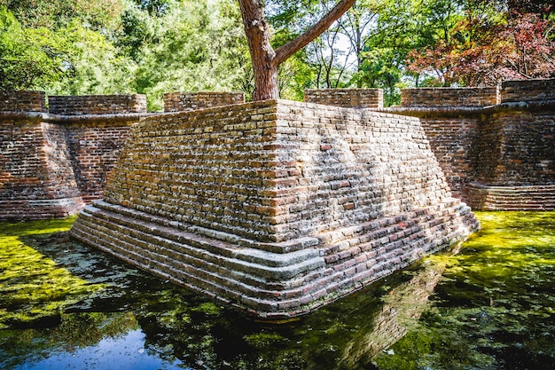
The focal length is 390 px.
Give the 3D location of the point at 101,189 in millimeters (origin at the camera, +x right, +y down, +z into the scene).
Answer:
(-4531, 114, 9930)

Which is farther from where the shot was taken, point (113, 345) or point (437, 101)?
point (437, 101)

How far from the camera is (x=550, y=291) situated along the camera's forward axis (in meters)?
3.97

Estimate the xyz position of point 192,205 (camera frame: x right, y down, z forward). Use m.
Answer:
(-1.04, 0.25, 4.75)

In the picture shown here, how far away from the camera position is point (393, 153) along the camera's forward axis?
5590mm

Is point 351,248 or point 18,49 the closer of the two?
point 351,248

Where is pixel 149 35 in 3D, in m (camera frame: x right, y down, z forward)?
(-5.94, -6.94, 17.88)

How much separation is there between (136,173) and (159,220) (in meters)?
1.24

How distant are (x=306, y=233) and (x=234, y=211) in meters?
0.81

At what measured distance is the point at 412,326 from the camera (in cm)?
331

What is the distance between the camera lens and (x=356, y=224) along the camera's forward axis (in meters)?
4.50

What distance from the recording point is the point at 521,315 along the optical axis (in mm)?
3449

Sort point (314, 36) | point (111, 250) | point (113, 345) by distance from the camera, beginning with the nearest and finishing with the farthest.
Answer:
point (113, 345) < point (111, 250) < point (314, 36)

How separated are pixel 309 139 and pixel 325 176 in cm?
44

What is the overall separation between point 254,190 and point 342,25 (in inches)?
699

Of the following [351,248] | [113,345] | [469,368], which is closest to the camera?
[469,368]

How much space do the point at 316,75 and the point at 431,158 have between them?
15.7 m

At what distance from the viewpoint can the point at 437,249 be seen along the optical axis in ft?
18.0

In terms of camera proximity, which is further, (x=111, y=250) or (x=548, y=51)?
(x=548, y=51)

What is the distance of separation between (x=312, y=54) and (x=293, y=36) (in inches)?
74.3

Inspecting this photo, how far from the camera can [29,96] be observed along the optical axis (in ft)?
29.6

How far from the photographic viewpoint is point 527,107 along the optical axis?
27.8 feet

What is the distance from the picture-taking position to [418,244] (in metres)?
5.18
